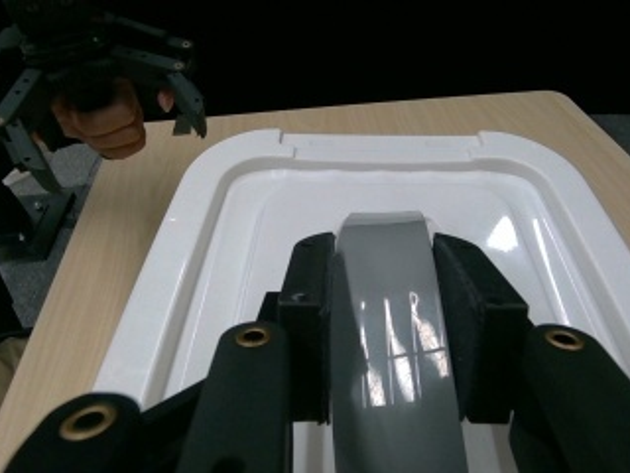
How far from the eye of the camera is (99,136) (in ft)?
1.081

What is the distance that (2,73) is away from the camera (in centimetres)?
26.8

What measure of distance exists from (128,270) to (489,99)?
493mm

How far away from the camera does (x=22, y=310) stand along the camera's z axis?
1.212 meters

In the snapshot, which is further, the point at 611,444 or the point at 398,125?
the point at 398,125

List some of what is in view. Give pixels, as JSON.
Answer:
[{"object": "lid", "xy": [249, 227]}]

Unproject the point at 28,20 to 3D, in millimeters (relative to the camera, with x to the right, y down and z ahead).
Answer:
(-172, -130, 267)

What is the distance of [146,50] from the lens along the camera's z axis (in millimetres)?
295

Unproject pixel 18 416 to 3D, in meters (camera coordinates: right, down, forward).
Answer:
(-0.198, 0.121, 0.298)

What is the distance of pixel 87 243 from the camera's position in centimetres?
41.2

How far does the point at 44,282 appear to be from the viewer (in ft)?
4.172

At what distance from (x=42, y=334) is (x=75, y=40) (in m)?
0.219

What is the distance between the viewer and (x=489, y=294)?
0.070 metres

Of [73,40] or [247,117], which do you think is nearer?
[73,40]

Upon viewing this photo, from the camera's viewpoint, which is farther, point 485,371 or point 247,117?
point 247,117

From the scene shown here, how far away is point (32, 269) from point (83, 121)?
3.986 feet

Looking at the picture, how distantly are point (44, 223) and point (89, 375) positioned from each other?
4.318ft

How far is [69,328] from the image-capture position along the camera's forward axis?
346 mm
